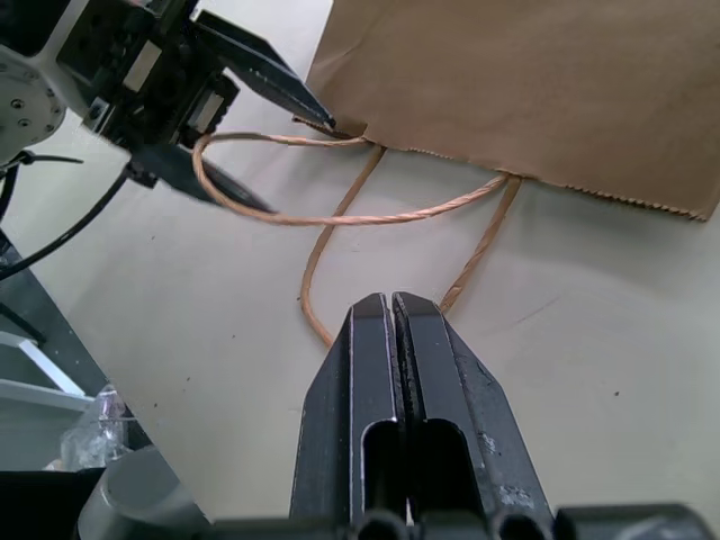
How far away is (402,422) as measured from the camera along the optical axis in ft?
0.207

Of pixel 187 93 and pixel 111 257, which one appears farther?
pixel 111 257

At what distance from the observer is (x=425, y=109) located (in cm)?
19.5

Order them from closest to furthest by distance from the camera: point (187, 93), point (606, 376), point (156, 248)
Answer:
point (606, 376) < point (187, 93) < point (156, 248)

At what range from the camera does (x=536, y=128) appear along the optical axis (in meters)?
0.160

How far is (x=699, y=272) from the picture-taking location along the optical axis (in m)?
0.128

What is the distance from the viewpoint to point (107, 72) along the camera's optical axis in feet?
0.548

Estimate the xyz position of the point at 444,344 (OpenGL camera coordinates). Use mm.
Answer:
(15, -12, -74)

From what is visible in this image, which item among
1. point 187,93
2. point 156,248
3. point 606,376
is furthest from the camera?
point 156,248

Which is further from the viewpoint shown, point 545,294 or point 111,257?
point 111,257

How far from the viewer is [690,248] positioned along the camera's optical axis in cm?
13.1

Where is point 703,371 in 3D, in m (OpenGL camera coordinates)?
(0.095, -0.028, -0.119)

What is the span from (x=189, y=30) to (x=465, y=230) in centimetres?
13.3

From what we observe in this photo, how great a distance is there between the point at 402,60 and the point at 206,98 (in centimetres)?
9.2

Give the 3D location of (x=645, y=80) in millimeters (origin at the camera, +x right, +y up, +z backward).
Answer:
(91, 59, -137)

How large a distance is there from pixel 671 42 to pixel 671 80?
13 mm

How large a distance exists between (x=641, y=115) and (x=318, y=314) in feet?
0.445

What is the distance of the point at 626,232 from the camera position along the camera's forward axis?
14.2 cm

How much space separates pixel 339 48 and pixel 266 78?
0.085 m

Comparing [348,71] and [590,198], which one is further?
[348,71]

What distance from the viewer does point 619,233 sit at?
14.3 cm

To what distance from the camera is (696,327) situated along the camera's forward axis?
0.406 ft

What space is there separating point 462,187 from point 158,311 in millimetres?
179
